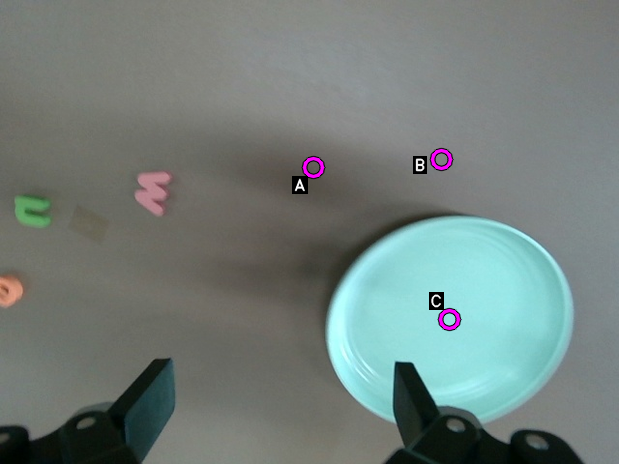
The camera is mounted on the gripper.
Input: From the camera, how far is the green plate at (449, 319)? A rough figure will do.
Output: Approximately 33 centimetres.
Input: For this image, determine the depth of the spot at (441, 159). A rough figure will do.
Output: Approximately 29 centimetres.
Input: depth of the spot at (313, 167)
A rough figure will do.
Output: Approximately 30 centimetres.
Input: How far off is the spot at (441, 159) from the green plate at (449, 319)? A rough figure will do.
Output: Approximately 14 centimetres.
